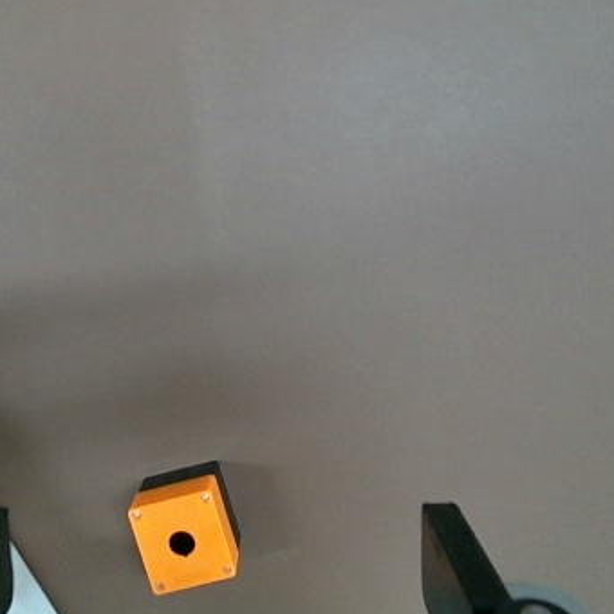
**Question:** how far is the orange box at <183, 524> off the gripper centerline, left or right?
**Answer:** My estimate is 5.1 cm to the left.

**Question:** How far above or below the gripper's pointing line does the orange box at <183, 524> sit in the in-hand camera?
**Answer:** Offset is 20.4 cm down.

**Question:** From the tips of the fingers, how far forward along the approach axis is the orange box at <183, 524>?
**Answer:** Still 39.1 cm.

